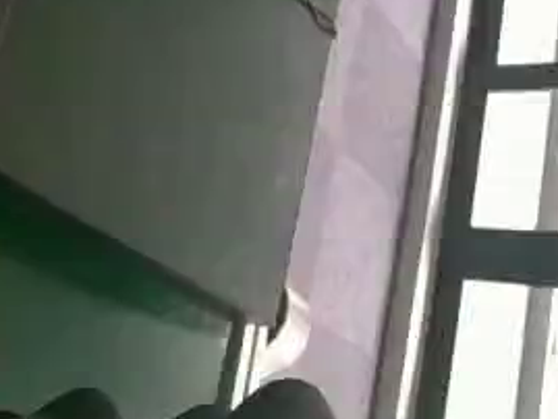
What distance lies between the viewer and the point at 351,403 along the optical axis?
1.347 metres

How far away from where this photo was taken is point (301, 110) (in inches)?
20.92

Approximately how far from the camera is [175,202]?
1.426ft

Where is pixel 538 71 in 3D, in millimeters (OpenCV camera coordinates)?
(400, -222, 1530)

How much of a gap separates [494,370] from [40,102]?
1284 millimetres

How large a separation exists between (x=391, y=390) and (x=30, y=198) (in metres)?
1.096

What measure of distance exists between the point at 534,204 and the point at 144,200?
3.995 ft

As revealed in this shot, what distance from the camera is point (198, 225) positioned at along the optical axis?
17.84 inches

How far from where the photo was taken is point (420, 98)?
4.777ft

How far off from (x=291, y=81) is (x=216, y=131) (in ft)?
0.250

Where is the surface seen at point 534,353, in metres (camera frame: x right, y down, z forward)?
(0.383, 0.222, 1.508)

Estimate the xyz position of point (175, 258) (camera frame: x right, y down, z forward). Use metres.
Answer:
(-0.052, 0.024, 0.440)

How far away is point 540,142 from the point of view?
5.081 ft

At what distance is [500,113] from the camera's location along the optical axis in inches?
61.71

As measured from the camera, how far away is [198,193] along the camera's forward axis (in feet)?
1.477

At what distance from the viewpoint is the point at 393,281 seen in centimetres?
142.1

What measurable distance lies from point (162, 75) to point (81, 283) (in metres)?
0.106

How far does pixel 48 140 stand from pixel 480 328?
126.7 cm
